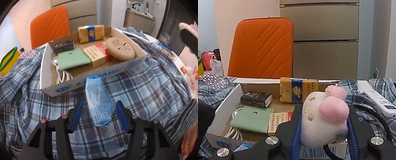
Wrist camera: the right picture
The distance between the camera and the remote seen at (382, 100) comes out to 31.5 centimeters.
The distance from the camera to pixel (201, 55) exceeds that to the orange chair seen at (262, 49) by 220.2 centimeters.
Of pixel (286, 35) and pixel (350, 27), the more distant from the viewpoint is pixel (350, 27).
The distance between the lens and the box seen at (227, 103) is 34.1 centimeters.
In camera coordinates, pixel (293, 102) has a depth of 37.8 centimeters.
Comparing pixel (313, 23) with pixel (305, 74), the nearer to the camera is pixel (313, 23).
